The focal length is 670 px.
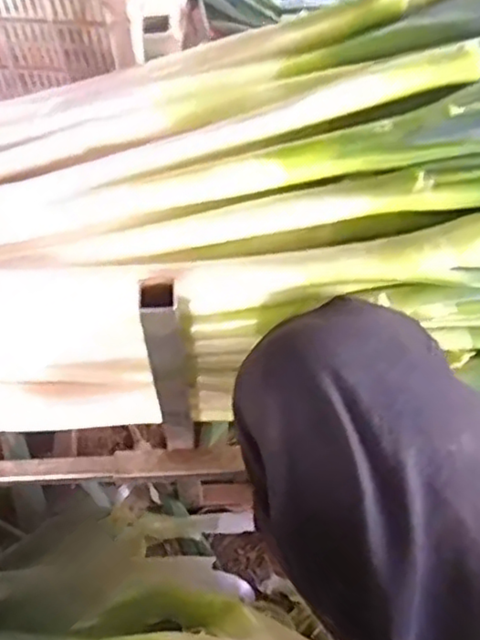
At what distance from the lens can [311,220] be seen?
0.457 metres

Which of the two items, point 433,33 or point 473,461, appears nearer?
point 473,461

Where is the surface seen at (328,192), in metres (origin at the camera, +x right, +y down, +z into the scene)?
(0.056, -0.080, 0.455)

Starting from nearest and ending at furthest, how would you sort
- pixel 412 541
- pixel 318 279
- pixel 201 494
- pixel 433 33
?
1. pixel 412 541
2. pixel 318 279
3. pixel 433 33
4. pixel 201 494

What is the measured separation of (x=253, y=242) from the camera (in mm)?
469

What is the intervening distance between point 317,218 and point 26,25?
29.60 inches

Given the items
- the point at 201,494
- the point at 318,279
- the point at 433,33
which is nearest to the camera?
the point at 318,279

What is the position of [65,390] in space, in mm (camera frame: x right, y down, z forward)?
(-157, 65, 589)

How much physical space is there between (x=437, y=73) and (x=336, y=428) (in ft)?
0.800

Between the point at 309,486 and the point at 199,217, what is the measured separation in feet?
0.659

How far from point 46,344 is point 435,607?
13.63 inches

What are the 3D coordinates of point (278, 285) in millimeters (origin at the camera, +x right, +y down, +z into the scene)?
(25, -21, 462)

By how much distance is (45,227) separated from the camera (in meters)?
0.502

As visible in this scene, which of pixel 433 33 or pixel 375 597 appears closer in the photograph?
pixel 375 597

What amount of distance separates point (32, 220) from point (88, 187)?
4.9 cm

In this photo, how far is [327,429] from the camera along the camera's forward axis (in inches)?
15.11

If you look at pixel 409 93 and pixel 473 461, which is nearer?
pixel 473 461

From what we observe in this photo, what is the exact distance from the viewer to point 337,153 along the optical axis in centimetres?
45.8

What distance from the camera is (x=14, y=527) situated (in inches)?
28.67

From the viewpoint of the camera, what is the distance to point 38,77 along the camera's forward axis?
1.084m

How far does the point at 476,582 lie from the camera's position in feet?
1.262

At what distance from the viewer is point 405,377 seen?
402 mm

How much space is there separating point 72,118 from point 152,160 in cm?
9.6
